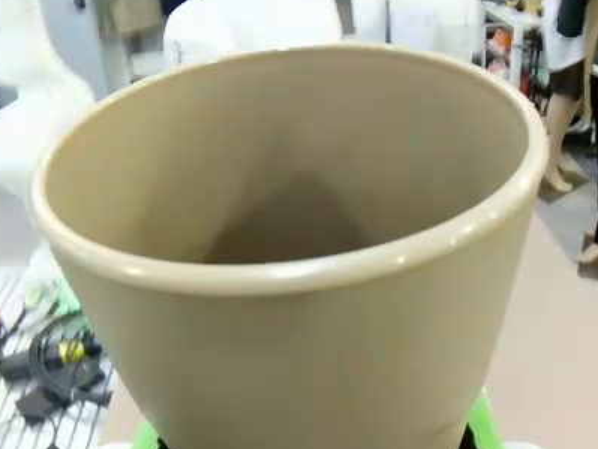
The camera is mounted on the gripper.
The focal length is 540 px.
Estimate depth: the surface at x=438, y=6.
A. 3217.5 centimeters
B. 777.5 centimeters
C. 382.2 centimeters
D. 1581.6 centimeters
C. 382.2 centimeters

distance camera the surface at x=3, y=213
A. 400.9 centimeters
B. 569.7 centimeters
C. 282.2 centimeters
C. 282.2 centimeters

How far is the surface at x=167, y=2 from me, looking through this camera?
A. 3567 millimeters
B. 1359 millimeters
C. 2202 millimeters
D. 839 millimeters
A. 3567 millimeters

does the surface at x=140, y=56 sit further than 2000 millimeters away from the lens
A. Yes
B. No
A. Yes

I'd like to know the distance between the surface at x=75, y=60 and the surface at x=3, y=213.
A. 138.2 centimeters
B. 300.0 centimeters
A. 138.2 centimeters

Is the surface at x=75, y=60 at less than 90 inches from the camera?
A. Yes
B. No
B. No

